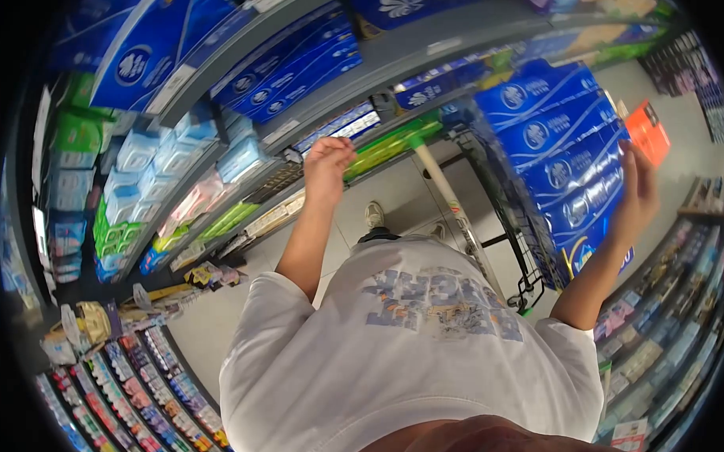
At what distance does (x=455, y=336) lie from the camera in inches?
9.05

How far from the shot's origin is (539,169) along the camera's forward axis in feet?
1.015

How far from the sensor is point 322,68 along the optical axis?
479 millimetres

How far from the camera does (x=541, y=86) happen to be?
0.284m

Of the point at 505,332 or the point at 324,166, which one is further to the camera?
the point at 324,166

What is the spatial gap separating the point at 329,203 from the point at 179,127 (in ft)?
1.180

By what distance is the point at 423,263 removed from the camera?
36.6 centimetres

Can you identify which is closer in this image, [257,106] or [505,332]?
[505,332]

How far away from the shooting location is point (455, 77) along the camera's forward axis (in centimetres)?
69.6

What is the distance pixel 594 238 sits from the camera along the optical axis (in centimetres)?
32.5

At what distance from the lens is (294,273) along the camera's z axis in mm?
375

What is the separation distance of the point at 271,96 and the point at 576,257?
2.469 ft

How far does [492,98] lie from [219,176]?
2.341 feet

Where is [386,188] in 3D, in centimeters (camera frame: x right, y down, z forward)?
(14.6, -22.5, 143.8)

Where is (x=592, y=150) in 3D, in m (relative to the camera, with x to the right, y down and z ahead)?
(0.413, -0.138, 0.271)

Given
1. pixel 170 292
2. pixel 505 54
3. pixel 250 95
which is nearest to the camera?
pixel 250 95

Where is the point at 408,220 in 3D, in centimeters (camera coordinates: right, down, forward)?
(27.7, -3.5, 144.2)

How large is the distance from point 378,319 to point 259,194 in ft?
2.918

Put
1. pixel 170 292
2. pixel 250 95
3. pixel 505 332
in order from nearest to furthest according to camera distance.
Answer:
pixel 505 332 → pixel 250 95 → pixel 170 292

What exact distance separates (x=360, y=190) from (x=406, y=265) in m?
1.141

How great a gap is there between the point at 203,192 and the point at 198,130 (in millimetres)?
249

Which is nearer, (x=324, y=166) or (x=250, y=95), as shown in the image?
(x=324, y=166)

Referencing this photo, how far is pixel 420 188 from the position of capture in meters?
1.384
